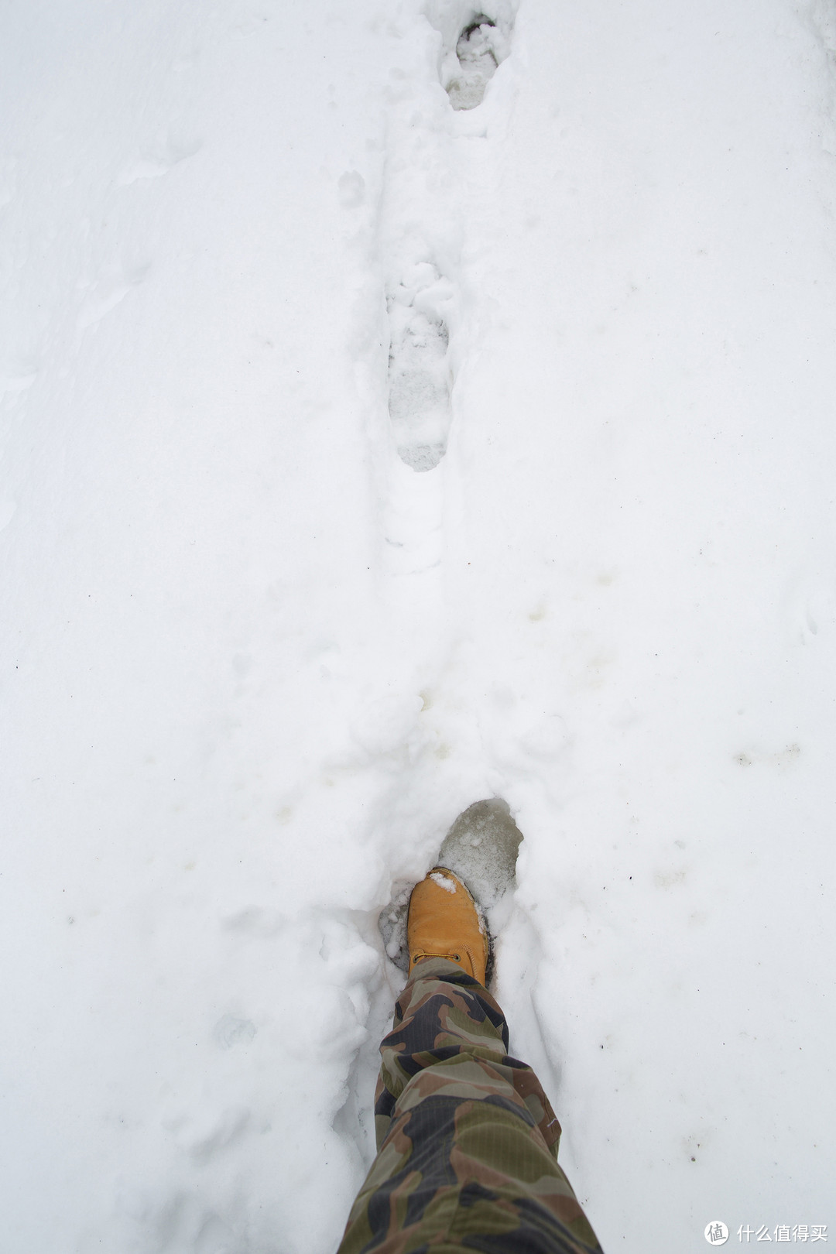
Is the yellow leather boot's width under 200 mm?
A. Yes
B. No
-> A
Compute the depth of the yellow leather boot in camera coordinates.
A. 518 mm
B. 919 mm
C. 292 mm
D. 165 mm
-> B
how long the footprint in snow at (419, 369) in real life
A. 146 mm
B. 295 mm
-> B
